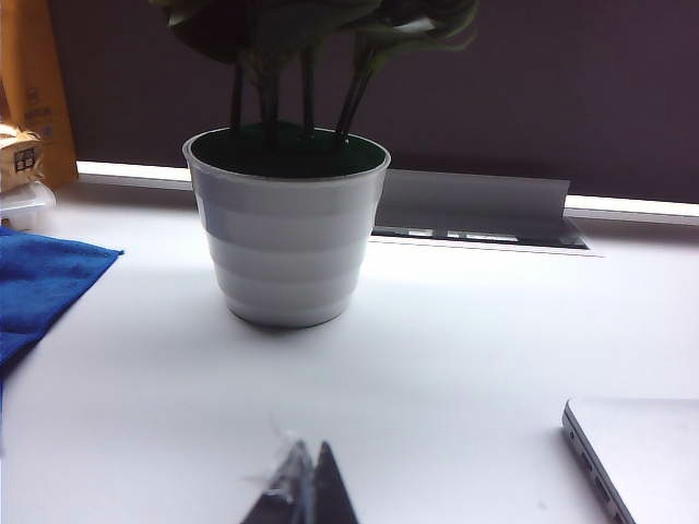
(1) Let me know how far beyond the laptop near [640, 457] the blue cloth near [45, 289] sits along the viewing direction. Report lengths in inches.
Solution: about 5 inches
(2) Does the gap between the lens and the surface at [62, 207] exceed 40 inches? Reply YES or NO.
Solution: NO
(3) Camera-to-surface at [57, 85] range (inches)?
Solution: about 24 inches
